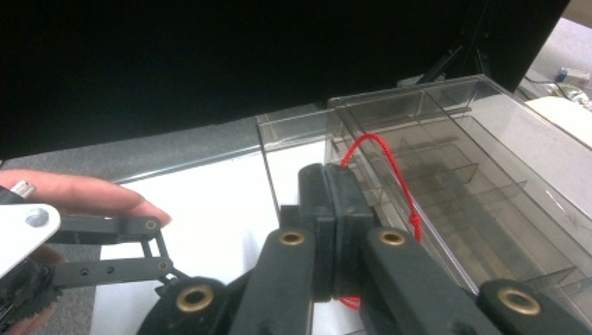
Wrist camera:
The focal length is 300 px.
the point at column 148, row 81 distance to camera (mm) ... 1083
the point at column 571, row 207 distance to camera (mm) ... 200
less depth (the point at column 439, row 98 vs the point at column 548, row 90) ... point at column 439, row 98
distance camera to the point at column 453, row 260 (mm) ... 124
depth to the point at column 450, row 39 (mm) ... 1241
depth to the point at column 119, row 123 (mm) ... 1186
